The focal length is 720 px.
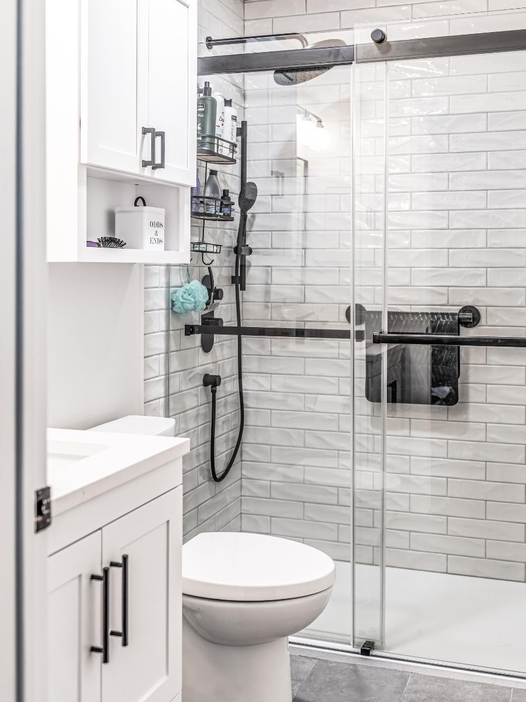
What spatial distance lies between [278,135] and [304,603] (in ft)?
4.78

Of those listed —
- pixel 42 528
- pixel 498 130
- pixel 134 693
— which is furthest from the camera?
pixel 498 130

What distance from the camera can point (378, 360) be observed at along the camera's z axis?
92.3 inches

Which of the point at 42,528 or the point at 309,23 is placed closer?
the point at 42,528

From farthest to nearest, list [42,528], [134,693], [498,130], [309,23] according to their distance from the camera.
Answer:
[309,23] → [498,130] → [134,693] → [42,528]

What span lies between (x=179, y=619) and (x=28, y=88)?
3.86ft

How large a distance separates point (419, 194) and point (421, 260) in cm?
21

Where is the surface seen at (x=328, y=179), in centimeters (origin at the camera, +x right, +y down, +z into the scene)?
(21, -55, 232)

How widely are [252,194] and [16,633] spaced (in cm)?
182

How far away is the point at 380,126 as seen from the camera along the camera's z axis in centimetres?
228

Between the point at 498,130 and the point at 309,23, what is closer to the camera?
the point at 498,130

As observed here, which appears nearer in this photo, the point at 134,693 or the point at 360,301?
the point at 134,693

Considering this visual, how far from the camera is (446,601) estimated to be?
2477 mm

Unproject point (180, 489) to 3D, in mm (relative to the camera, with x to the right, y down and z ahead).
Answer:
(-180, 302, 1563)

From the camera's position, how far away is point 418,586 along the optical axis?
2.50 m

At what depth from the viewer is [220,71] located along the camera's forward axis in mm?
2391

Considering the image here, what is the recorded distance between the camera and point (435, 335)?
2.30m

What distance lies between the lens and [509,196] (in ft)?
7.26

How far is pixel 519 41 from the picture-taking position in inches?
84.2

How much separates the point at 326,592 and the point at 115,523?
2.46ft

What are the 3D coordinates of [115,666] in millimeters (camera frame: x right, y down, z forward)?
(-274, 585, 1333)

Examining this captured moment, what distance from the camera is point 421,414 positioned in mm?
2393

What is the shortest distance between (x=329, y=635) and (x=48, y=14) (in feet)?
6.58
